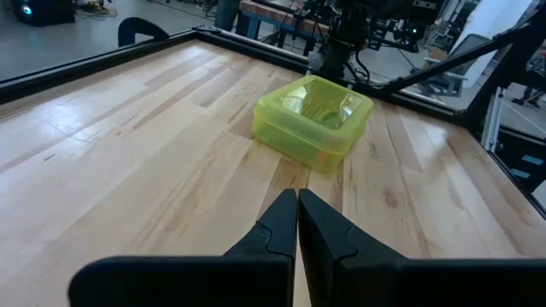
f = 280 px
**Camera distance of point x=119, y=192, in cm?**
Approx. 25.8 cm

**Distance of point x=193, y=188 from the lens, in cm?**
Approx. 28.5 cm

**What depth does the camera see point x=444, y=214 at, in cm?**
Approx. 35.3 cm

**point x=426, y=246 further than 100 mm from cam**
Yep

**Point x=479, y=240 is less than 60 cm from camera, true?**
Yep

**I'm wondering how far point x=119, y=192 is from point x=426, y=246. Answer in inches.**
Approx. 12.7 in

